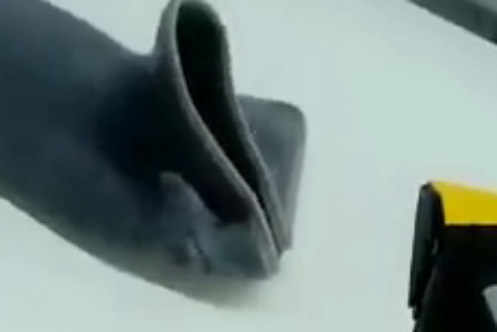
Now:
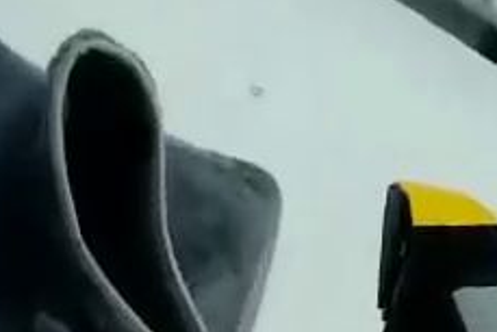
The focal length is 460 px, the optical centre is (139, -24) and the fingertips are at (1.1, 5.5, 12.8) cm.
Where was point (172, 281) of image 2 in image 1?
[250, 150]
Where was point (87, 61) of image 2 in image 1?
[189, 8]
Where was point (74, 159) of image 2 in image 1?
[184, 66]
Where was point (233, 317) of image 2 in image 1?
[282, 188]
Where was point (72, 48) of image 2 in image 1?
out of view
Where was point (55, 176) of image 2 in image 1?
[173, 75]
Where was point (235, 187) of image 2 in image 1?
[272, 114]
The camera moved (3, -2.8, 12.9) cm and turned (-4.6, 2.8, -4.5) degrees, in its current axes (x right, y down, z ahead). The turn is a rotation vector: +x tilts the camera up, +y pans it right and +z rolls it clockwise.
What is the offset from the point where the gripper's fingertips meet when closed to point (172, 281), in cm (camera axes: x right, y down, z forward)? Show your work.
Same point in image 1: (250, 150)
Lens distortion: too large to triangulate
Depth by eye ≈ 13.6 cm
Right of the camera ≈ 1.2 cm
Down from the camera ≈ 10.7 cm
Offset = (right, down, depth) − fingertips = (1.2, 10.7, 13.6) − (1.1, 5.5, 12.8) = (0.1, 5.2, 0.8) cm
If I closed now, would that point be between the fingertips? no
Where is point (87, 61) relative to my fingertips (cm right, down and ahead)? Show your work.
Same point in image 1: (189, 8)
Lens distortion: small
Without the rotation = (189, 8) rotated by (4.6, -2.8, 4.5) degrees = (165, -26)
Disparity in y = -26 − 61 = -87 px
Pixels from centre = -26 − (-24) = -2 px
Depth = (focal length × move down − pixels from centre × move ahead) / disparity = (460 × (-2.8) − (-2) × 12.9) / (-87) = (-1288 − (-25.8)) / (-87) = -1262.2 / (-87) = 14.5 cm
Right of the camera = (x − centre x) × depth / focal length = (87 − 139) × 14.5 / 460 = -1.6 cm
Down from the camera = (y − centre y) × depth / focal length = (61 − (-24)) × 14.5 / 460 = 2.7 cm
Offset = (right, down, depth) − fingertips = (-1.6, 2.7, 14.5) − (1.1, 5.5, 12.8) = (-2.7, -2.8, 1.7) cm
If I closed now, would that point be between the fingertips? no
